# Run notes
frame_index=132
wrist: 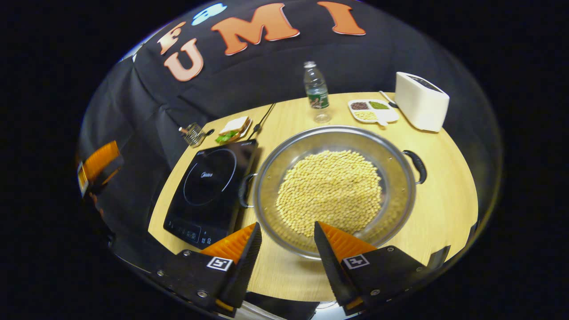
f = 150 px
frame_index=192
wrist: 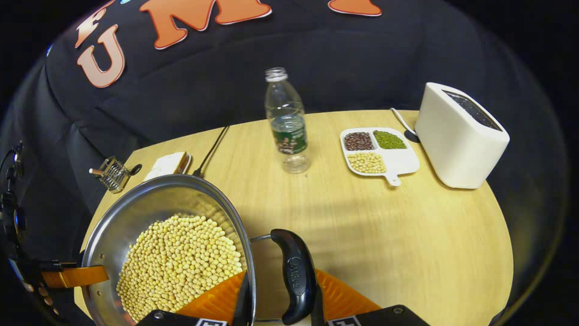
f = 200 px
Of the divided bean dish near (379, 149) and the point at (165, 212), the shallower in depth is the point at (165, 212).
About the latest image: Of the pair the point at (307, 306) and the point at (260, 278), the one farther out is the point at (260, 278).
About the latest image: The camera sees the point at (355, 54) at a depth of 0.457 m.
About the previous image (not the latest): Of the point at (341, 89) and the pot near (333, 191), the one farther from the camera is the point at (341, 89).
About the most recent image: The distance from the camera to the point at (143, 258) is 0.171 m.
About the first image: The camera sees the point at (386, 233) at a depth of 0.146 m.
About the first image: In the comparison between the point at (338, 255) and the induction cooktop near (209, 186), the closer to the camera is the point at (338, 255).
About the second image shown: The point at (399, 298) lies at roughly 0.172 m from the camera.
